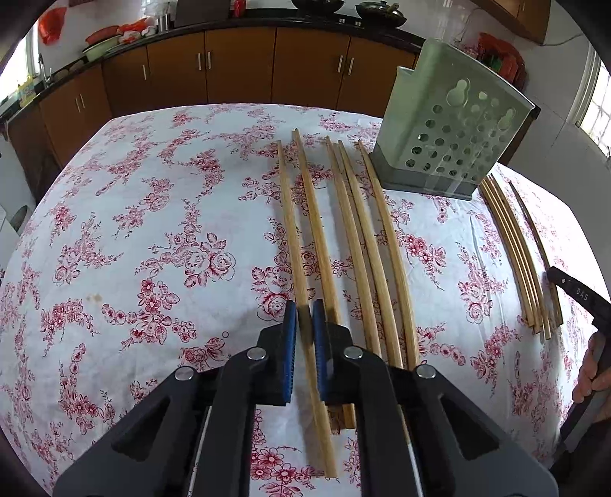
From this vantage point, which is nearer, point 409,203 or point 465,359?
point 465,359

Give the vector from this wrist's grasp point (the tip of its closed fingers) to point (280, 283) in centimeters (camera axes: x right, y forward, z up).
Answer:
(-1.4, 0.5, 1.5)

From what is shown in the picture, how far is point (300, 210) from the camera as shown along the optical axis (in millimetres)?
169

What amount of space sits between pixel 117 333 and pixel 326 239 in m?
0.149

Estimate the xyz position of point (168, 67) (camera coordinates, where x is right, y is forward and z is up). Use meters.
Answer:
(-0.750, 0.845, 0.996)

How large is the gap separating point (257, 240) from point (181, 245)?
0.169 feet

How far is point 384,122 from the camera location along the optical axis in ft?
0.604

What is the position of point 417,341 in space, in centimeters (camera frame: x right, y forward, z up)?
(6.6, 12.0, -5.5)

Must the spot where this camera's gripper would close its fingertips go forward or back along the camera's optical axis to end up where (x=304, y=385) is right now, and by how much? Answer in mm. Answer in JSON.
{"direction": "back", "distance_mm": 26}

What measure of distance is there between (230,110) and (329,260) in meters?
0.235

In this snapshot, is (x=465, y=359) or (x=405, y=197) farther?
(x=405, y=197)

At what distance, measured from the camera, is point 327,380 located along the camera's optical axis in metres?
0.071

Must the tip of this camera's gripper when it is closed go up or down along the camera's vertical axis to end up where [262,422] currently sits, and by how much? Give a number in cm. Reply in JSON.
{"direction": "down", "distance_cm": 4.9}

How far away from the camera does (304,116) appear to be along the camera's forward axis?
25.5 centimetres

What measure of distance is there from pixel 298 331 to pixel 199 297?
0.193 ft

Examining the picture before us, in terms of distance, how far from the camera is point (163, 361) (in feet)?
0.324

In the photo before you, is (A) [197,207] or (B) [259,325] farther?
(A) [197,207]

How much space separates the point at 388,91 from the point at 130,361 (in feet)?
4.757

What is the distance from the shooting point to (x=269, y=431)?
0.289ft

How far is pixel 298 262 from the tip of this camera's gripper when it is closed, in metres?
0.029

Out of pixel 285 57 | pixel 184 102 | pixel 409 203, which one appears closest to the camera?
pixel 409 203

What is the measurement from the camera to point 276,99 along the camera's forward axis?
3.641ft

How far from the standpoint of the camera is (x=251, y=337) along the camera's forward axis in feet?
0.379

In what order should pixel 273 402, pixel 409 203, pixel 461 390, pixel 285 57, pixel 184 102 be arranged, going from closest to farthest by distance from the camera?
1. pixel 273 402
2. pixel 461 390
3. pixel 409 203
4. pixel 285 57
5. pixel 184 102

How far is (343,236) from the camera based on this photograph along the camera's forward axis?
161mm

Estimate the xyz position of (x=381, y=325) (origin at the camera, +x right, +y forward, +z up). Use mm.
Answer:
(45, 128, -45)

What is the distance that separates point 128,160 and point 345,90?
123.2cm
